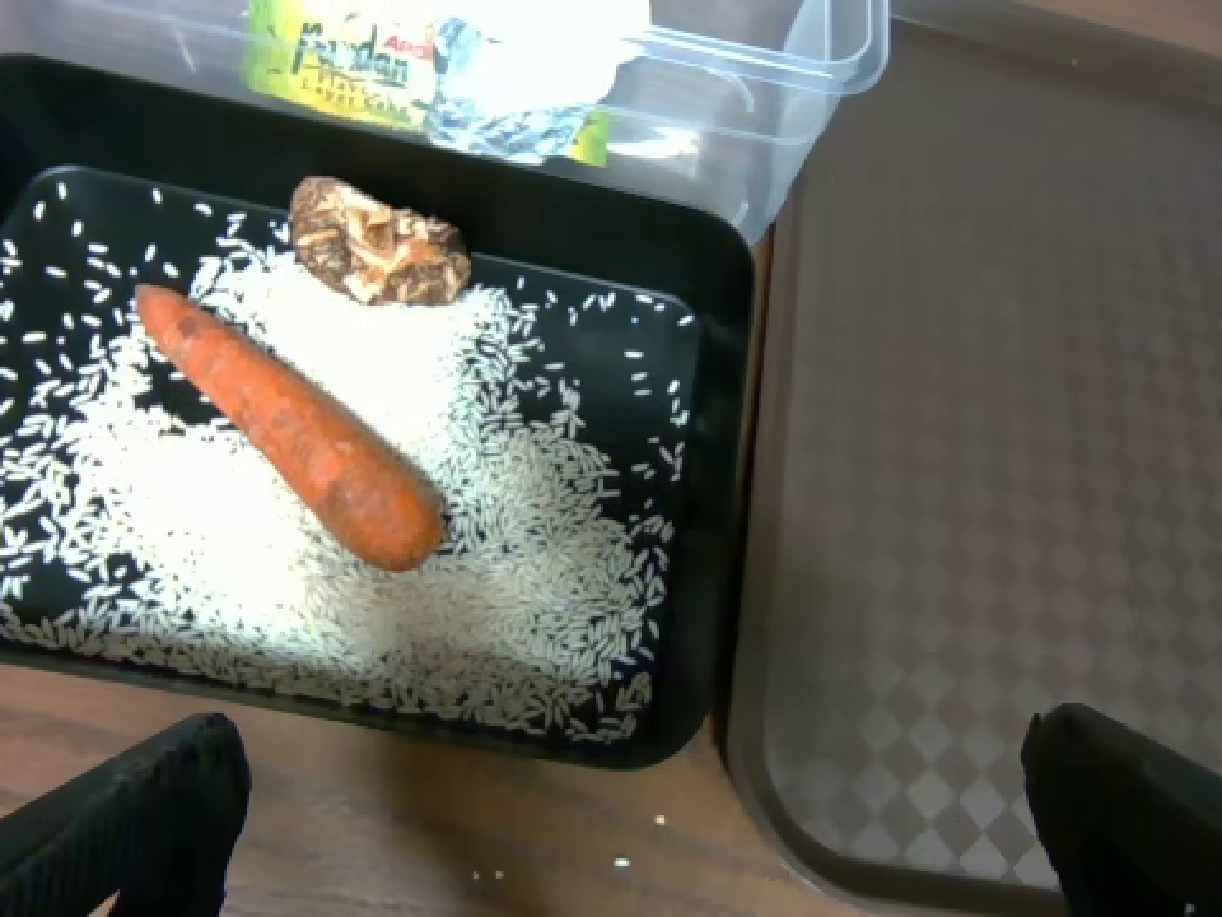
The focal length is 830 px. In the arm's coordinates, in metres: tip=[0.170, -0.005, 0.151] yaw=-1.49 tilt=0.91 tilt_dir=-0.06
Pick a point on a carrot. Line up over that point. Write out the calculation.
Carrot: at (365, 492)
Spot straight below the gripper: (537, 807)
Offset right in the picture ≈ -0.056 m
Offset up in the picture ≈ 0.081 m
Picture right, in the arm's axes = (cos(yaw), sin(yaw)) = (cos(-1.49), sin(-1.49)) = (0.081, -0.997)
Picture up, in the arm's axes = (-sin(yaw), cos(yaw)) = (0.997, 0.081)
Move = offset right * picture right + offset up * picture up = -0.056 * (0.081, -0.997) + 0.081 * (0.997, 0.081) = (0.076, 0.062) m
Target = tip + move = (0.170, -0.005) + (0.076, 0.062) = (0.246, 0.057) m
Distance to move = sqrt(0.076^2 + 0.062^2) = 0.098 m
Lined up to begin with (within 0.02 m)? 0.098 >= 0.02, so no
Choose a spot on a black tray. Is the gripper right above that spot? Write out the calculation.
Black tray: at (19, 126)
Spot straight below the gripper: (537, 807)
Offset right in the picture ≈ -0.192 m
Offset up in the picture ≈ 0.210 m
Picture right, in the arm's axes = (cos(yaw), sin(yaw)) = (cos(-1.49), sin(-1.49)) = (0.081, -0.997)
Picture up, in the arm's axes = (-sin(yaw), cos(yaw)) = (0.997, 0.081)
Move = offset right * picture right + offset up * picture up = -0.192 * (0.081, -0.997) + 0.210 * (0.997, 0.081) = (0.194, 0.208) m
Target = tip + move = (0.170, -0.005) + (0.194, 0.208) = (0.364, 0.203) m
Distance to move = sqrt(0.194^2 + 0.208^2) = 0.284 m
Lined up (within 0.02 m)? 0.284 >= 0.02, so no
